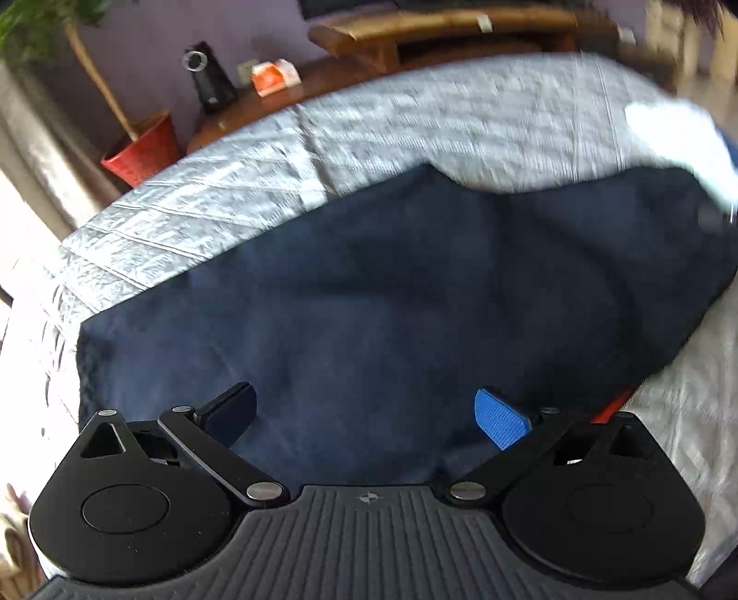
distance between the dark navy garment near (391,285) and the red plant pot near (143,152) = 889 millimetres.
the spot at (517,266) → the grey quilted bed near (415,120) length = 236 millimetres.
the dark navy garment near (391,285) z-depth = 215 millimetres.
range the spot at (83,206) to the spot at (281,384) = 1060 millimetres.
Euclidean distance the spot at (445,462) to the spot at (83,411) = 295 millimetres.
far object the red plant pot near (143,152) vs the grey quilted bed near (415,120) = The red plant pot.
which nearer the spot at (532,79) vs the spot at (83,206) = The spot at (532,79).
